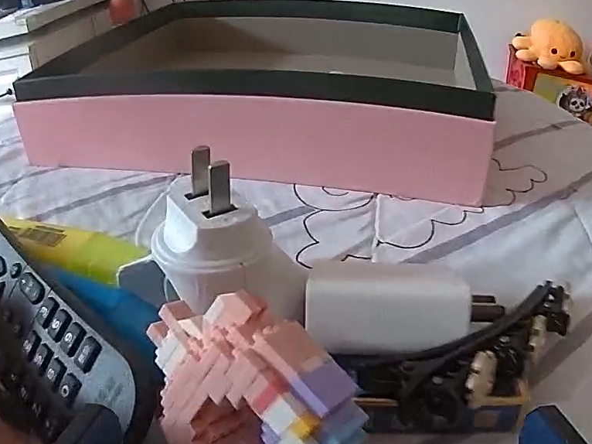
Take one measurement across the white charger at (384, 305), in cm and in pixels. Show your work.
Actual size: about 4.9 cm
Edges: (304, 305), (471, 305)
Size in the image = 471 - 304 = 167 px
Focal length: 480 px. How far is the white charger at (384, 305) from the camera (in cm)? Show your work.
Depth = focal length * actual size / size in the image = 480 * 4.9 / 167 = 14.1 cm
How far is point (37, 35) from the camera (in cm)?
84.3
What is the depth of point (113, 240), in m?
0.182
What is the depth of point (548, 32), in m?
0.970
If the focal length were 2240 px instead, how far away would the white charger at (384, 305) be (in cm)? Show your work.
Depth = focal length * actual size / size in the image = 2240 * 4.9 / 167 = 65.7 cm
